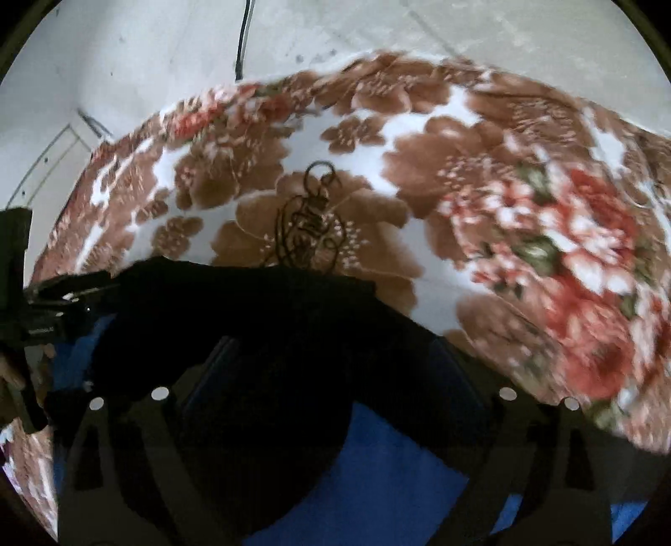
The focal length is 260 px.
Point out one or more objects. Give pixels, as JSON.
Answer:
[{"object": "thin black tangled cord", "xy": [312, 222]}]

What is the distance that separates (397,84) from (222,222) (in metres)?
0.306

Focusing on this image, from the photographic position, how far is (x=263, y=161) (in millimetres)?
315

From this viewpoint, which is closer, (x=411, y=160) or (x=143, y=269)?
(x=143, y=269)

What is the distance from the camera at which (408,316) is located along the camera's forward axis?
192mm

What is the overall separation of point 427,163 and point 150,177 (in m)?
0.458

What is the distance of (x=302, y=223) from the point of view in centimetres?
26.2

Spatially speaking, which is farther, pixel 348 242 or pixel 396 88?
pixel 396 88

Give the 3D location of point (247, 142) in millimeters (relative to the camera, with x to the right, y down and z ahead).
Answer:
(-132, -197, 338)

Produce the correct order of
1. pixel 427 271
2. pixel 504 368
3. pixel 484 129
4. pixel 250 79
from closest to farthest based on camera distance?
1. pixel 504 368
2. pixel 427 271
3. pixel 484 129
4. pixel 250 79

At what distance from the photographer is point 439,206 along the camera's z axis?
23.5 cm

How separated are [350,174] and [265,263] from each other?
0.437 ft

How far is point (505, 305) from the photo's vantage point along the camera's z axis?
0.181 metres

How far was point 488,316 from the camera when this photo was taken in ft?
0.589

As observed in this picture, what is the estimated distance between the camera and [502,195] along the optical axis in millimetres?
225

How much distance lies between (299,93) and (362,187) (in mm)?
236

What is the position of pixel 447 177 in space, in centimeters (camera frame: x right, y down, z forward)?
(11.8, -10.1, 24.2)

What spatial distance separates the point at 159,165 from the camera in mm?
366
